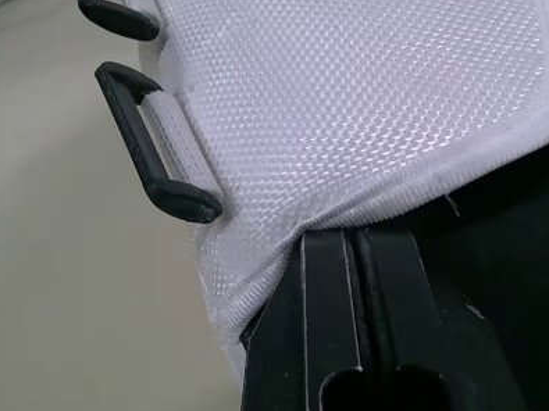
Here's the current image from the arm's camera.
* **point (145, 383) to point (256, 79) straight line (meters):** 0.06
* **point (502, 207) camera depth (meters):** 0.11
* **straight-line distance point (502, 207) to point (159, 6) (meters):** 0.09
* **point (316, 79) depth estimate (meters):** 0.10
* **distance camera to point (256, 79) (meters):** 0.10
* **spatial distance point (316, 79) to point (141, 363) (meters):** 0.07
